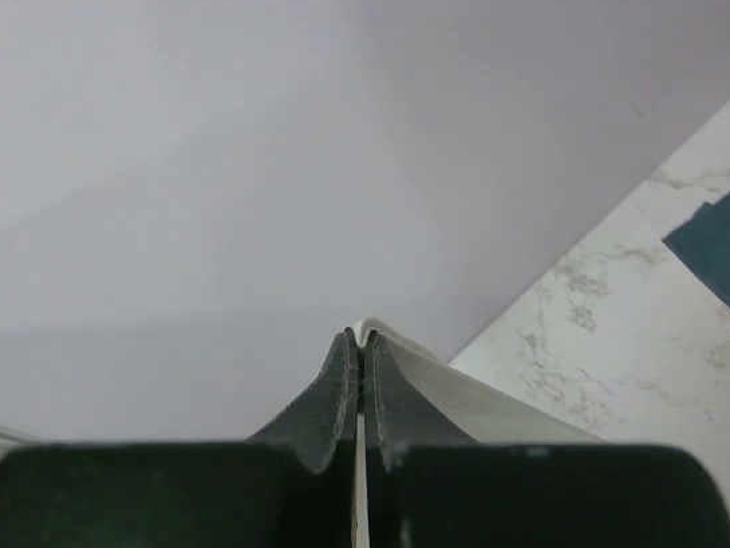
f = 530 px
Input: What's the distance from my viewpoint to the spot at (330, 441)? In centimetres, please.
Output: It's roughly 7.7 cm from the lens.
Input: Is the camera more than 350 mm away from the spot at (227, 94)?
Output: yes
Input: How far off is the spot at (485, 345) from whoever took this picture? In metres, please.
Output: That's 0.783 m.
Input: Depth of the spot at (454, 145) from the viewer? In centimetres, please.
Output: I'd say 62.0 cm.
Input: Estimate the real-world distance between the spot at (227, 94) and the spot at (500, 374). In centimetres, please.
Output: Straight line: 50.3 cm.
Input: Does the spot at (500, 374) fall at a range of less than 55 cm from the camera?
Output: no
